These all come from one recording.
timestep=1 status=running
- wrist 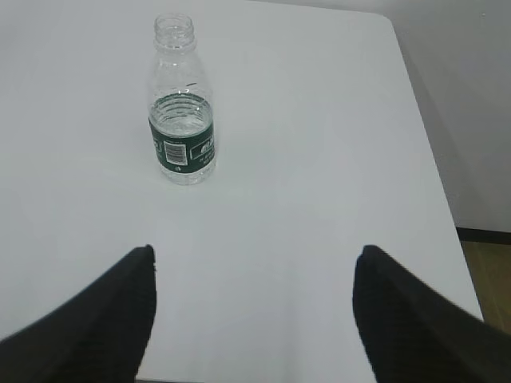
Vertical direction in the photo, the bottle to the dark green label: down.
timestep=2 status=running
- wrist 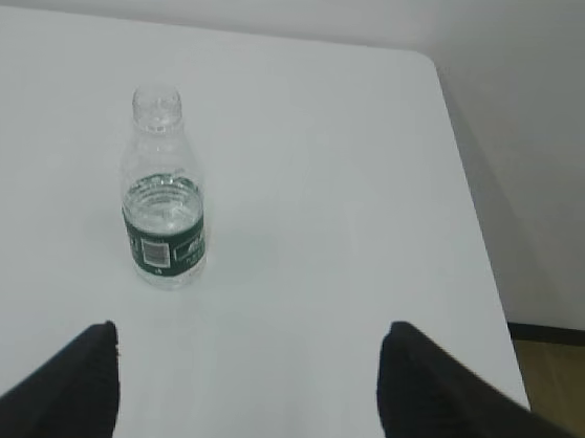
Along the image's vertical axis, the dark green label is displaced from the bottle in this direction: down.
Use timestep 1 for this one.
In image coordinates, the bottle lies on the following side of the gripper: left.
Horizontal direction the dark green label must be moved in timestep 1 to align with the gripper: right.
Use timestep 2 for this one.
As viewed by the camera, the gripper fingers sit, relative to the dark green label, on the right.
